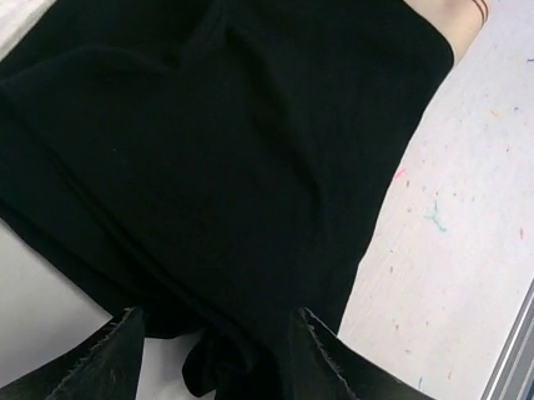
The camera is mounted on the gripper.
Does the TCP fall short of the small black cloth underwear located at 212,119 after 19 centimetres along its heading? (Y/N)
N
